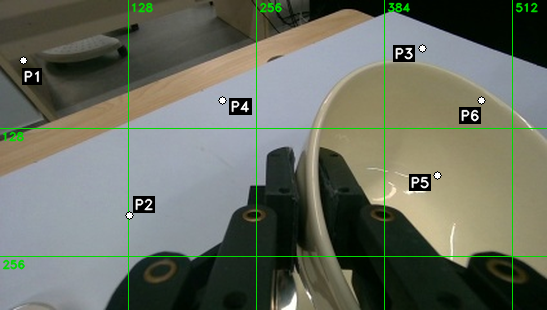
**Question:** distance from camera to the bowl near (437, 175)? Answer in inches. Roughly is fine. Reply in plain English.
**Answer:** 6 inches or so.

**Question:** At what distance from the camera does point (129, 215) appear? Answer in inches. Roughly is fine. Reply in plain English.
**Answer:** 10 inches or so.

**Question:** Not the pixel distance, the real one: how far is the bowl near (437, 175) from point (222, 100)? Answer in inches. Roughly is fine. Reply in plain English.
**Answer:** About 11 inches, straight-line.

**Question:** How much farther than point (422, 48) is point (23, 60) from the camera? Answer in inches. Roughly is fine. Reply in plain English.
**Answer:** About 33 inches.

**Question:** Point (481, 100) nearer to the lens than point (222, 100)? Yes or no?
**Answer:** yes

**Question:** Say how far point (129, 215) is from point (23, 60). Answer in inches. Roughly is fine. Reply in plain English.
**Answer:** It's about 60 inches.

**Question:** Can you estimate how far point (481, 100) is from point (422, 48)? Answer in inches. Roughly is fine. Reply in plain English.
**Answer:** Best guess: 15 inches.

